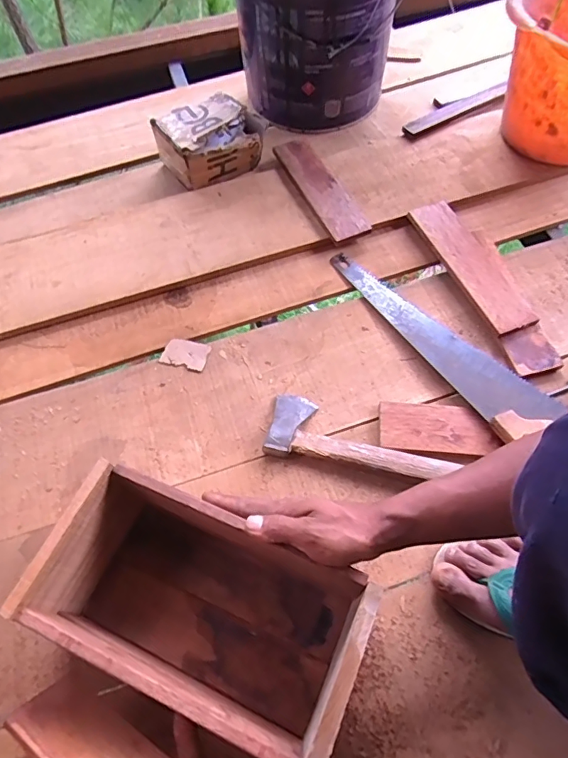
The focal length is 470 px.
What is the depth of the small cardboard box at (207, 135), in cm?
83.0
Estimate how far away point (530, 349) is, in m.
0.65
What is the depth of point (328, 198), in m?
0.80
